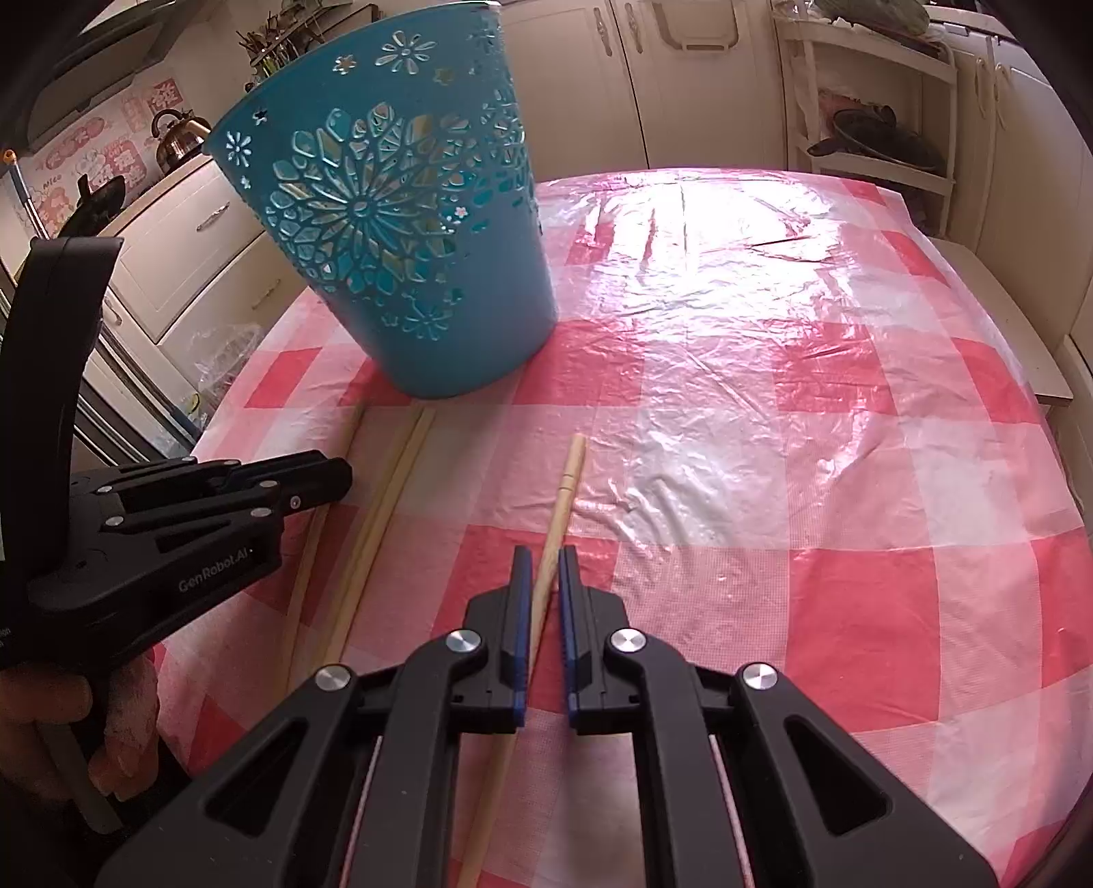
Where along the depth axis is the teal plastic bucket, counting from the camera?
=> 99mm
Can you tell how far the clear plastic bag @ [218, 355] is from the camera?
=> 844mm
